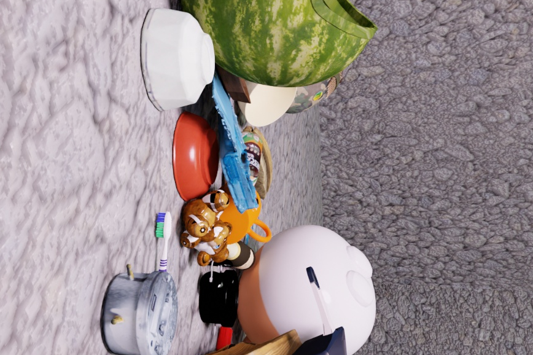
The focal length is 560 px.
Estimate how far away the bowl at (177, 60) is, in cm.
65.1
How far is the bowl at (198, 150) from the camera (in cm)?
76.5
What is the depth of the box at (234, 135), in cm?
81.5
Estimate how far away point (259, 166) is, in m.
1.07
